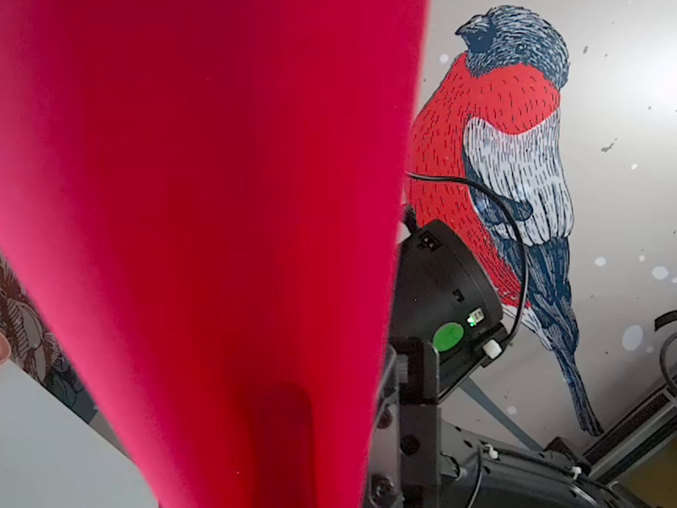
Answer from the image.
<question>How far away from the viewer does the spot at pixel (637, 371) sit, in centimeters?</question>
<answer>It's 70.0 cm away.</answer>
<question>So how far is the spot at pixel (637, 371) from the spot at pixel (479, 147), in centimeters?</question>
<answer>Roughly 30.2 cm.</answer>
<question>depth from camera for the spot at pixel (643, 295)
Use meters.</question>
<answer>I'd estimate 0.685 m.</answer>
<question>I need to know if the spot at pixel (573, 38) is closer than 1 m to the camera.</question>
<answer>yes</answer>
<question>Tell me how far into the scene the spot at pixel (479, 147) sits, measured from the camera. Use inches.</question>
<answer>About 26.2 in.</answer>
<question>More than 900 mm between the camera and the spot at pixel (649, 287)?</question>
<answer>no</answer>
